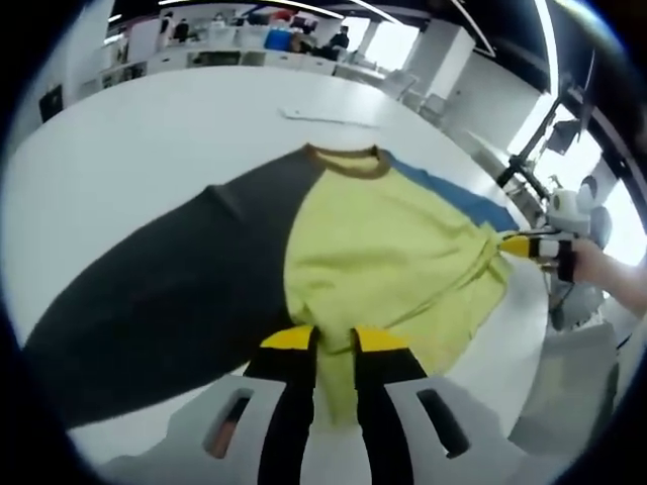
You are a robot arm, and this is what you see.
Q: In this picture, how far from the camera is the point at <170, 181> in mm?
A: 167 mm
Q: Tell me which of the point at <481, 257> and the point at <412, 66> is more distant from the lens.
A: the point at <412, 66>
Q: Looking at this photo, what's the depth of the point at <450, 124> in mm?
A: 3917 mm
